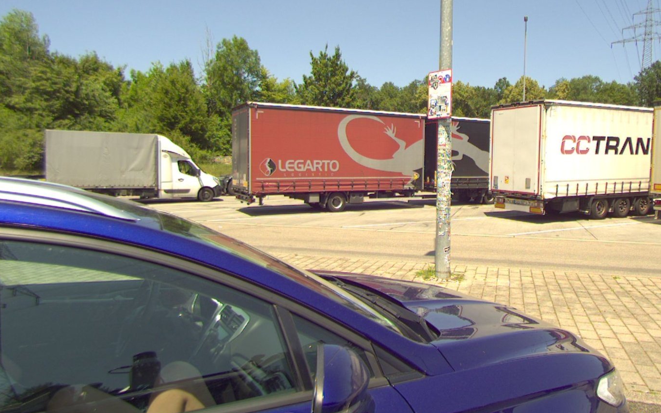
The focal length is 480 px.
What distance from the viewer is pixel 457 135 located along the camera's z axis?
21.6 m

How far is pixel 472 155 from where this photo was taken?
2207cm

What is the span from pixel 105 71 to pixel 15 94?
8.73m

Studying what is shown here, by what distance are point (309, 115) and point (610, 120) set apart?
37.0 ft

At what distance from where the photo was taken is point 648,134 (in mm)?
14834

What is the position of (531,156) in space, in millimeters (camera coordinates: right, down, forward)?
(6759, -1605, 15393)

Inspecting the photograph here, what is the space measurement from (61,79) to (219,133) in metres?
11.7

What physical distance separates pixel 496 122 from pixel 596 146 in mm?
3667

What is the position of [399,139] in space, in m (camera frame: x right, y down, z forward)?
(2.99, -2.76, 20.18)

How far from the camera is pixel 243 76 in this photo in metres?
41.6

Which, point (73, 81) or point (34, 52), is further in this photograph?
point (34, 52)

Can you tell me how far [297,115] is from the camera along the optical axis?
1827 centimetres

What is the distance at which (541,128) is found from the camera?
594 inches

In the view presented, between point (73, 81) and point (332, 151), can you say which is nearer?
point (332, 151)

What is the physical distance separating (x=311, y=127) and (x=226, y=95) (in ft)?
80.5

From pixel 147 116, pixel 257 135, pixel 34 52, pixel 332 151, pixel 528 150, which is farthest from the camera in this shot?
pixel 34 52

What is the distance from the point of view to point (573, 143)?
15.7m

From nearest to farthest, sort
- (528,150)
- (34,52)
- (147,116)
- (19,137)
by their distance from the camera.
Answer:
(528,150) → (19,137) → (147,116) → (34,52)

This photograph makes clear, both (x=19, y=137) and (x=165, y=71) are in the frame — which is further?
(x=165, y=71)

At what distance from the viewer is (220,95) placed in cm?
4140

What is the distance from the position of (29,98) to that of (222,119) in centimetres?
1393

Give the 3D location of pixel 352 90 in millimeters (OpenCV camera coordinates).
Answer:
(2114, -10650, 45416)

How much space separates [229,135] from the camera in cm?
1975
